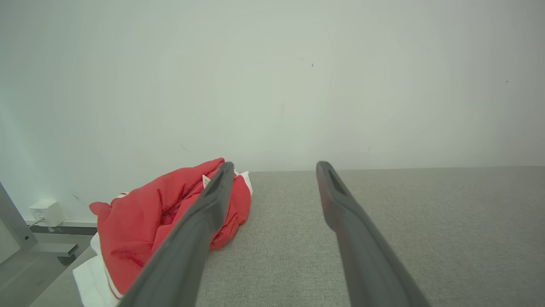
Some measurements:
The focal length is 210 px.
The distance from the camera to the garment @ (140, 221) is 24.1 centimeters.
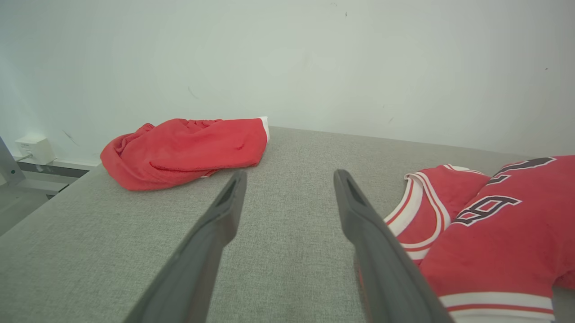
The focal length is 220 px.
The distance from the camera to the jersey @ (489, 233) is 20.8 centimeters.
